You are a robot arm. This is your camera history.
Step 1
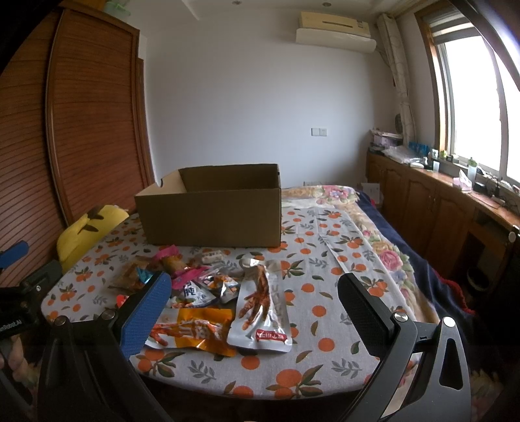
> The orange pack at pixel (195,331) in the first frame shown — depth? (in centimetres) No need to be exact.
approx. 21 centimeters
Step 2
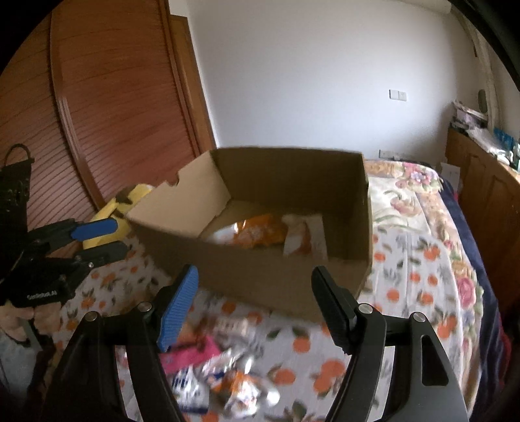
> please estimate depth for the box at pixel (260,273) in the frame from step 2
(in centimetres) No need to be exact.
approx. 18 centimeters
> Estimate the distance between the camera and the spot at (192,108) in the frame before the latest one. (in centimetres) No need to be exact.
approx. 193 centimeters
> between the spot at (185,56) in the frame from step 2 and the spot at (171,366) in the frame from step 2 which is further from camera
the spot at (185,56) in the frame from step 2
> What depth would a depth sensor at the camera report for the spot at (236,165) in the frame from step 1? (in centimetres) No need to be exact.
approx. 56 centimeters
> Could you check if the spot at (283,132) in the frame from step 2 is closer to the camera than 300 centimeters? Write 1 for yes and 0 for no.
1
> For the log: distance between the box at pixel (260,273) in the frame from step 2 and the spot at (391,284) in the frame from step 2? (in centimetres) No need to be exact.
approx. 20 centimeters
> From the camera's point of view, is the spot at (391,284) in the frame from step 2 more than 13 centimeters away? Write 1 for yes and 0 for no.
1
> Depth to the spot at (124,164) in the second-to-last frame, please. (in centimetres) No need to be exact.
approx. 102 centimeters
